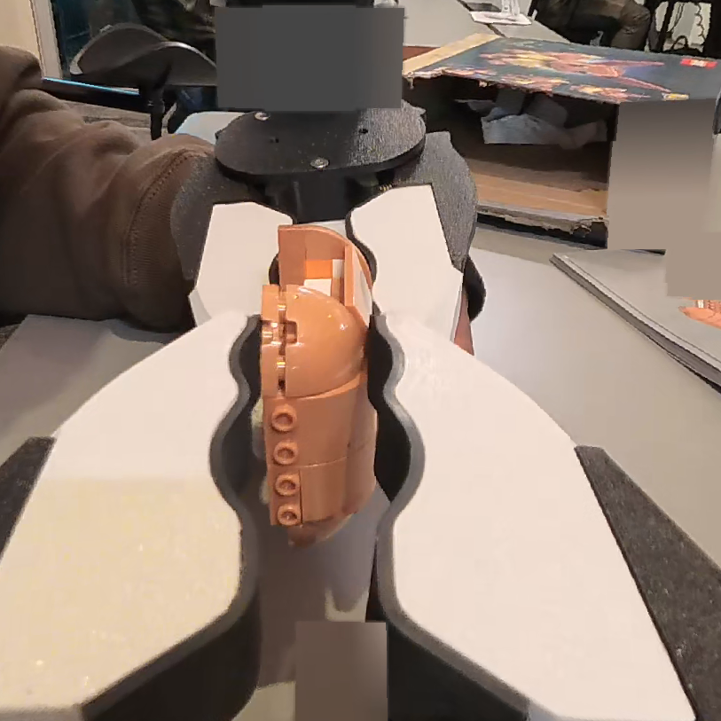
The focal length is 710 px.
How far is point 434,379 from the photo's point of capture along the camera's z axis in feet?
0.359

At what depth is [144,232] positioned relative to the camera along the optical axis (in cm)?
34.5

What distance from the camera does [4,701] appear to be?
0.200 feet

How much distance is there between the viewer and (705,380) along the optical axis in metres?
0.367

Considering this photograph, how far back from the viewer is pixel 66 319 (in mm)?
380

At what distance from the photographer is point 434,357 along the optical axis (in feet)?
0.377
